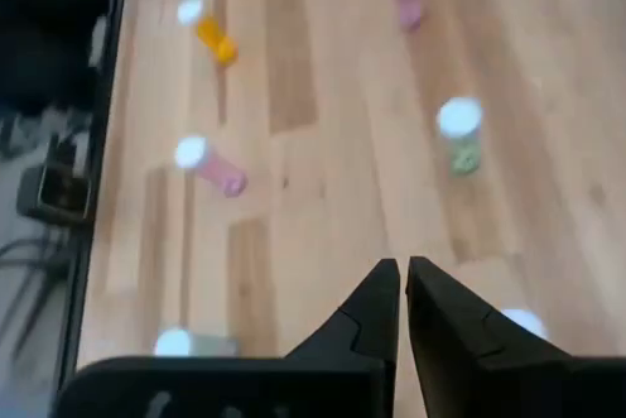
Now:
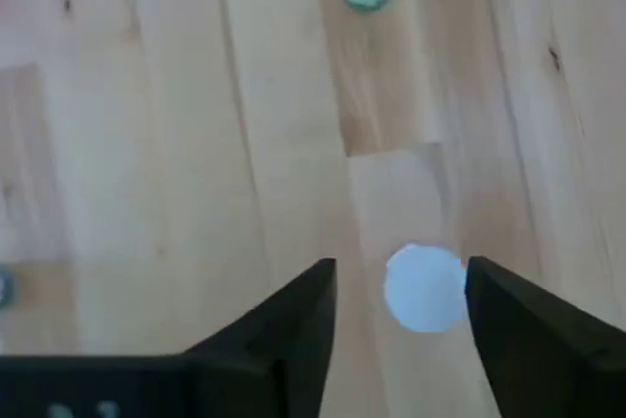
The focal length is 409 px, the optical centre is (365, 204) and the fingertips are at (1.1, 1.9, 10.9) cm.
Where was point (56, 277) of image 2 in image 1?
[266, 347]
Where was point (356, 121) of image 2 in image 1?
[461, 242]
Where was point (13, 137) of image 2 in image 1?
[249, 260]
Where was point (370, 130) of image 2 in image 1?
[471, 246]
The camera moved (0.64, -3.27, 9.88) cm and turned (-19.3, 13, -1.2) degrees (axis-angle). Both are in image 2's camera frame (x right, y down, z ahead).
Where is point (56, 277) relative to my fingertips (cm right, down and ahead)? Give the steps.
Same point in image 1: (266, 347)
Lens distortion: small
Without the rotation = (266, 347) rotated by (19.3, -13, 1.2) degrees = (167, 206)
Shift in x = 167 - 56 = 111 px
Pixels from centre = 167 - 365 = -198 px
Depth = (focal length * move right - pixels from centre * move ahead) / shift = (409 * 0.64 - (-198) * 9.88) / 111 = (261.76 - (-1956.24)) / 111 = 2218 / 111 = 20.0 cm
Right of the camera ~ -15.4 cm
Down from the camera ~ 3.6 cm
Offset = (right, down, depth) - fingertips = (-15.4, 3.6, 20.0) - (1.1, 1.9, 10.9) = (-16.5, 1.7, 9.1) cm
Between the fingers? no
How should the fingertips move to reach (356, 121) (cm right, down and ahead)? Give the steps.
Same point in image 1: (461, 242)
Lens distortion: small
Without the rotation = (461, 242) rotated by (19.3, -13, 1.2) degrees = (367, 103)
Shift in y = 103 - 121 = -18 px
Pixels from centre = 103 - 204 = -101 px
Depth = (focal length * move down - pixels from centre * move ahead) / shift = (409 * (-3.27) - (-101) * 9.88) / (-18) = (-1337.43 - (-997.88)) / (-18) = -339.55 / (-18) = 18.9 cm
Right of the camera = (x - centre x) * depth / focal length = (356 - 365) * 18.9 / 409 = -0.4 cm
Down from the camera = (y - centre y) * depth / focal length = (121 - 204) * 18.9 / 409 = -3.8 cm
Offset = (right, down, depth) - fingertips = (-0.4, -3.8, 18.9) - (1.1, 1.9, 10.9) = (-1.5, -5.7, 8.0) cm
Between the fingers? no
